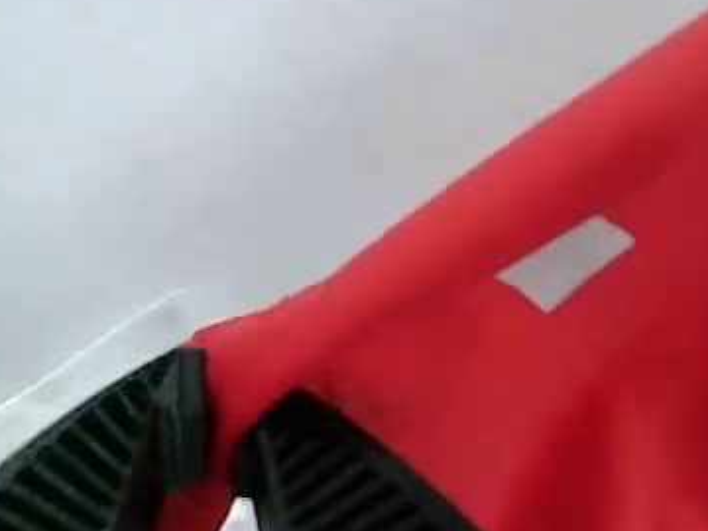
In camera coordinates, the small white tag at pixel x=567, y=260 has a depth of 8.6 inches.
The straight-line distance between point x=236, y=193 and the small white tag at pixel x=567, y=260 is 4.2 inches.
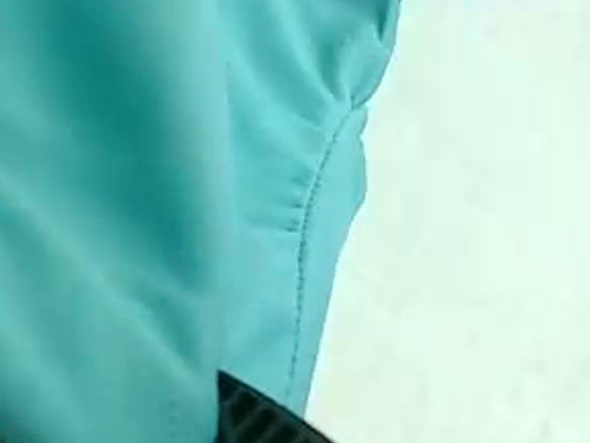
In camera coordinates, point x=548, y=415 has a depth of 11.8 inches.
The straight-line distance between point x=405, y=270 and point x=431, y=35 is 2.8 inches.
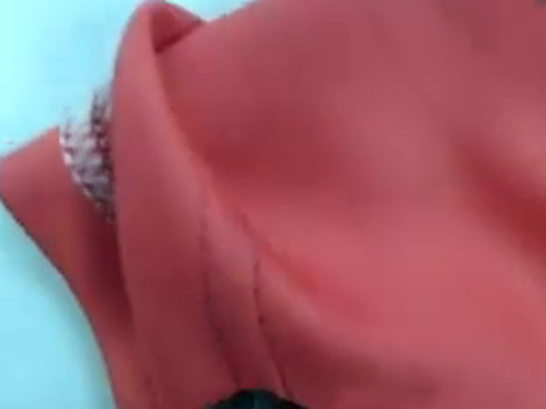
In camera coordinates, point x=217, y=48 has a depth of 5.0 inches.
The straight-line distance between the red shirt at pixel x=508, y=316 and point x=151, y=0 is 2.8 inches.
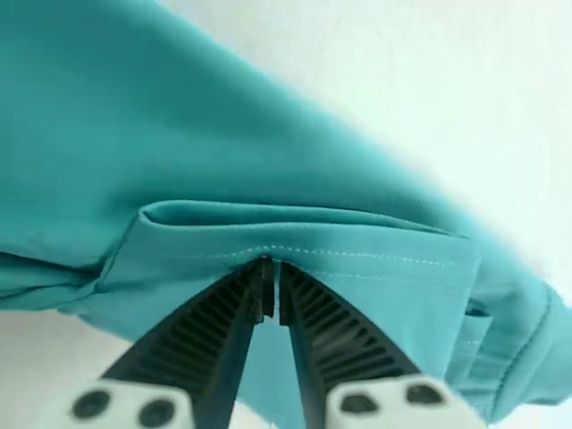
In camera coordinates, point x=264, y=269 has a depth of 5.0 inches.
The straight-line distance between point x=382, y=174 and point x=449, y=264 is 1.7 inches.
